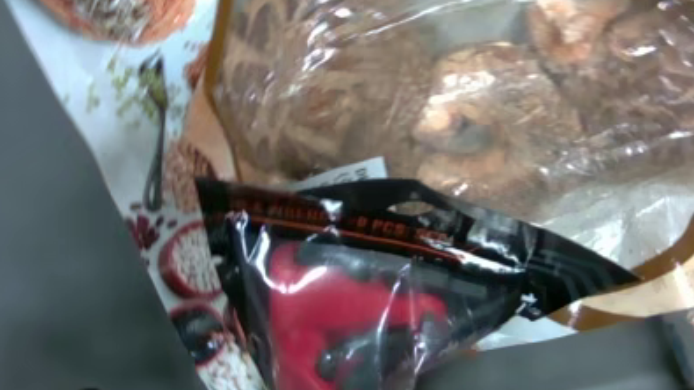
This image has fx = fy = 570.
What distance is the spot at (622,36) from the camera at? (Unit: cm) Close to 12.0 cm.
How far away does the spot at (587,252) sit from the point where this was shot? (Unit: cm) Around 12.5 cm.
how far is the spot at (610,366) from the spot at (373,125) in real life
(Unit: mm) 118 mm or so.
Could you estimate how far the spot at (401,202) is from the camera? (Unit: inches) It's about 4.3 in away.
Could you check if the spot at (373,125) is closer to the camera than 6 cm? No
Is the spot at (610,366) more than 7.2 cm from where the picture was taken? Yes
